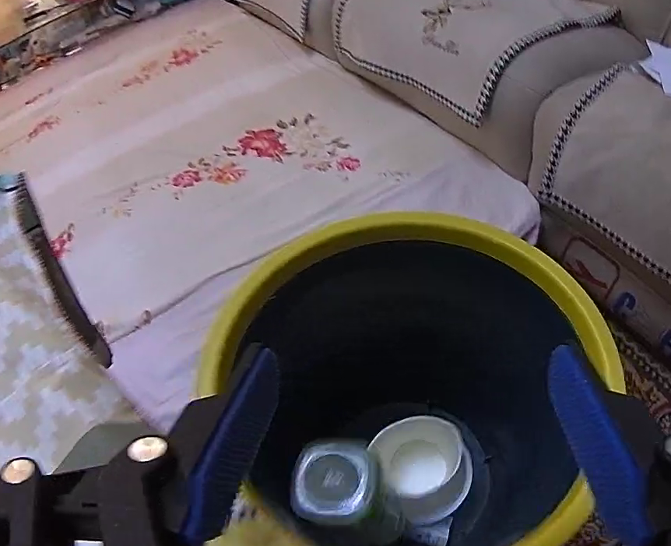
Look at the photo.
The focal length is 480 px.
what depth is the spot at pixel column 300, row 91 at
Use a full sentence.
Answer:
The range from the camera to the spot at pixel column 300, row 91 is 130 centimetres.
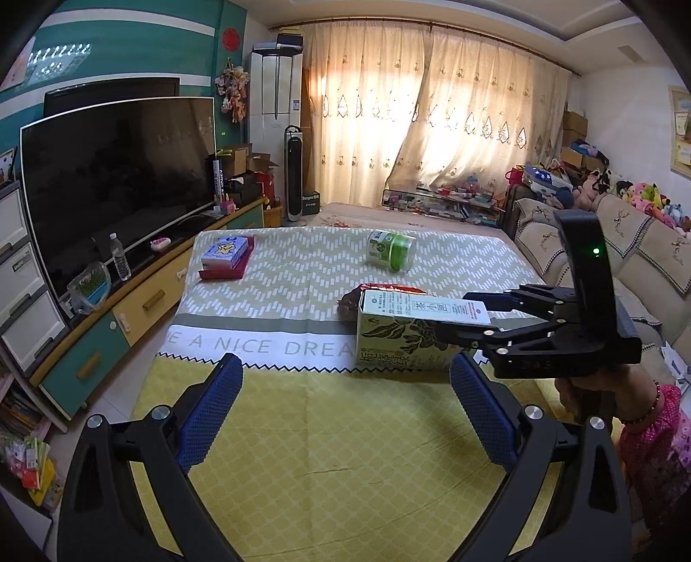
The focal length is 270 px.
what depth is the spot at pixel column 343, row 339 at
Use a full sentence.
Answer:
The range from the camera to the spot at pixel column 343, row 339 is 28 centimetres.
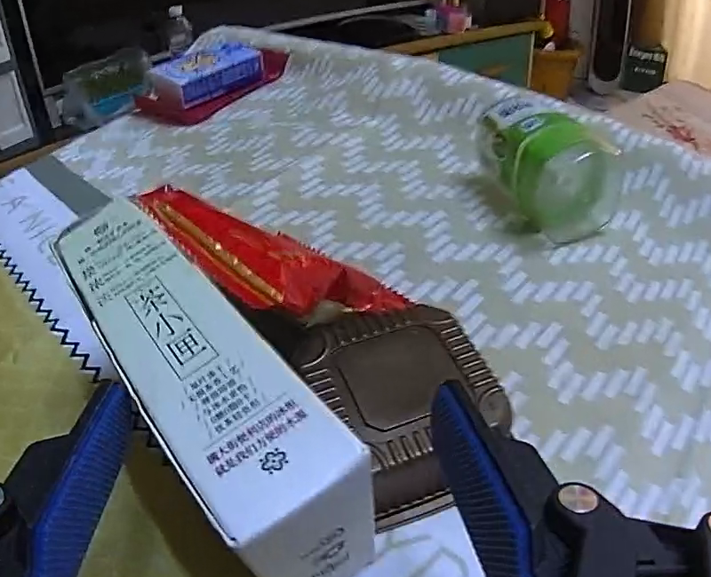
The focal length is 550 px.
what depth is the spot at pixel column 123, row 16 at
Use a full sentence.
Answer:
The range from the camera to the spot at pixel column 123, row 16 is 124 centimetres.
